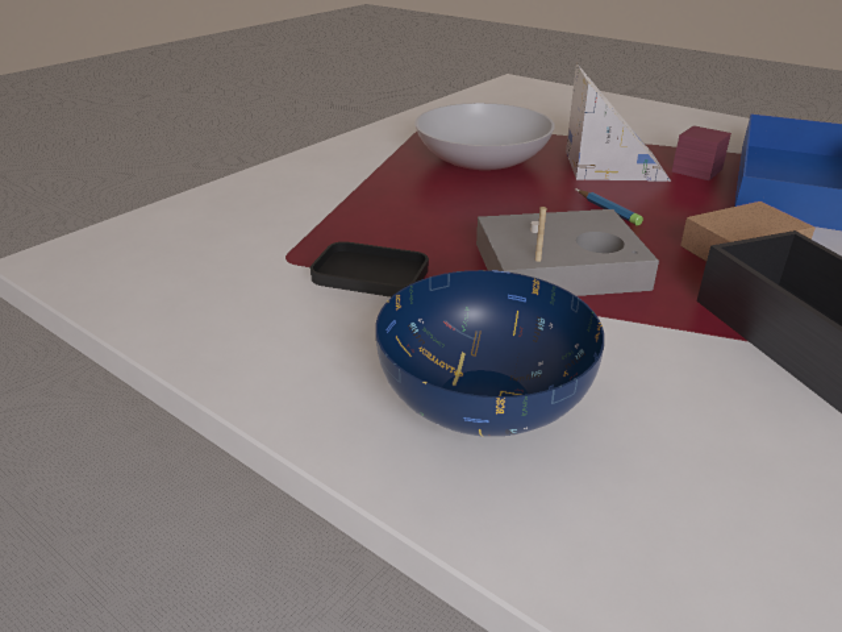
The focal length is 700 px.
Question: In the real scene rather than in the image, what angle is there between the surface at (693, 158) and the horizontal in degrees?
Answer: Roughly 90°

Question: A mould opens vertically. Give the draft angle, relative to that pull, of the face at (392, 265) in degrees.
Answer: Roughly 89°

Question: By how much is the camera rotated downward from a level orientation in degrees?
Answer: Roughly 33°

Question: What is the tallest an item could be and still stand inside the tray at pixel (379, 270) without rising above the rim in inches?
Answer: Roughly 0.3in

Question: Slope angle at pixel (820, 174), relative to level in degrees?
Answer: Roughly 0°

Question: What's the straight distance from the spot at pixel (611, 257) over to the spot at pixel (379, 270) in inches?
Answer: Roughly 7.5in

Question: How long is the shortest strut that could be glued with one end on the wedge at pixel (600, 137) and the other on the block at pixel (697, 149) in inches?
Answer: Roughly 0.3in

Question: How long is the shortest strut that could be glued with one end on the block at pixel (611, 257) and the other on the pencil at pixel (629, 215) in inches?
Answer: Roughly 1.4in

